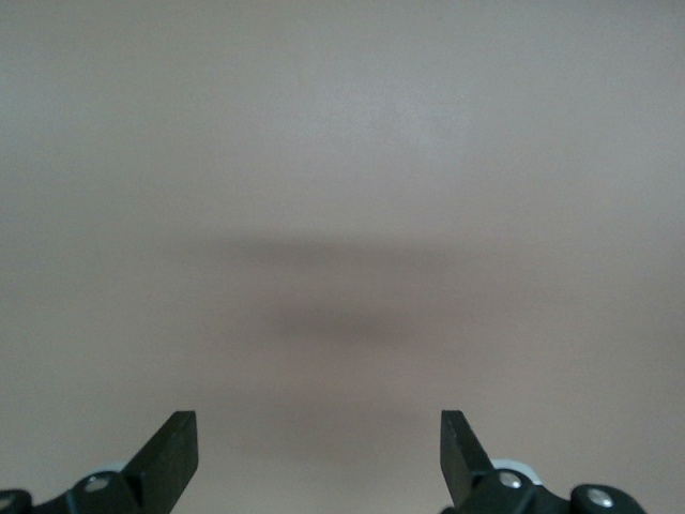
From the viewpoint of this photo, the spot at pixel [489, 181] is 47.4 centimetres away.
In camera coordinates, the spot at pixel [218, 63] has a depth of 45.5 centimetres.
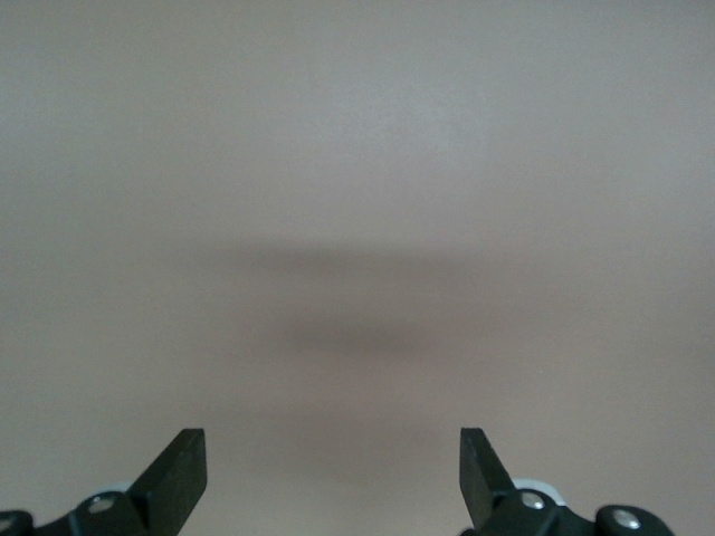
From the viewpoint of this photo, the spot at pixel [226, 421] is 54.2 centimetres away.
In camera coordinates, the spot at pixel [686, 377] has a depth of 51.2 centimetres.
